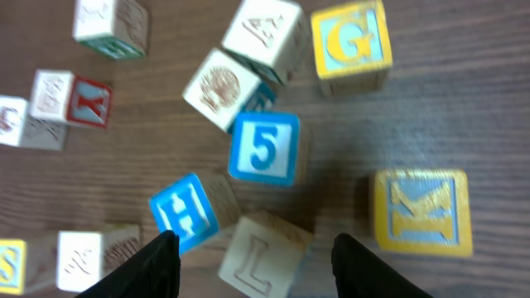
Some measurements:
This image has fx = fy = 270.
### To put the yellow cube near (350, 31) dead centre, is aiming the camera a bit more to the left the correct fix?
no

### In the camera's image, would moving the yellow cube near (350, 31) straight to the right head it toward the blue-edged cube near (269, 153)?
no

